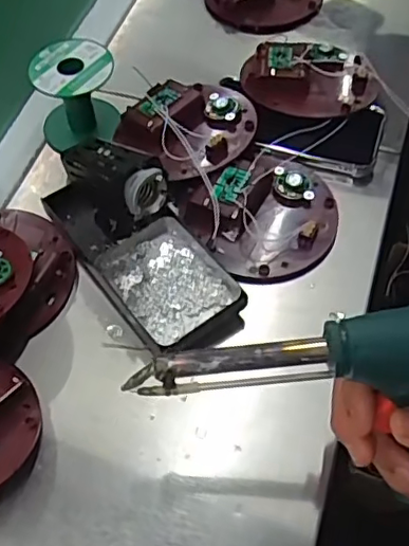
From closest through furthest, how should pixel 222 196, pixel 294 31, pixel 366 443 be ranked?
pixel 366 443 < pixel 222 196 < pixel 294 31

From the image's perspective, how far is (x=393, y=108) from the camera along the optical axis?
545 mm

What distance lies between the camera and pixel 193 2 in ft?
2.158

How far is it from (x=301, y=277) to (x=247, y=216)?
0.061 metres

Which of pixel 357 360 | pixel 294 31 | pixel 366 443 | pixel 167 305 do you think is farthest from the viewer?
pixel 294 31

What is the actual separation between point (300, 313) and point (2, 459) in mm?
223

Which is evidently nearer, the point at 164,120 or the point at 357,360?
the point at 357,360

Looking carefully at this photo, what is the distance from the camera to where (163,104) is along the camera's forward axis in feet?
1.706

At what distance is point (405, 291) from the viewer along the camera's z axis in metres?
0.916

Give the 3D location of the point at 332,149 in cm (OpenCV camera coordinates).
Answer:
(10.4, -10.1, 51.0)

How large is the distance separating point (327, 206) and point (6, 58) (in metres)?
1.623

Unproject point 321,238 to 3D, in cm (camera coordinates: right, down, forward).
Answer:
(8.9, -2.6, 47.3)

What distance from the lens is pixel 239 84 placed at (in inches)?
21.71

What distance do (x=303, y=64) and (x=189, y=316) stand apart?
0.848 feet

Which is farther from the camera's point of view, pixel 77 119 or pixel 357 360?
pixel 77 119

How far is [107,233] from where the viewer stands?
0.469m

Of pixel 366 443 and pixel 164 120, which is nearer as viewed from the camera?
pixel 366 443

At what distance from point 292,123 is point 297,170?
0.042m

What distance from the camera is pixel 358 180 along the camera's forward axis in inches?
20.28

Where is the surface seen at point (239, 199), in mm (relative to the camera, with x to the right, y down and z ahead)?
(27, -57, 475)

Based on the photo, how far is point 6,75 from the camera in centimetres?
182.6

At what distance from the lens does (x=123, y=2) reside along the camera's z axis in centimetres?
71.7

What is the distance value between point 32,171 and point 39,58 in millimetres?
93
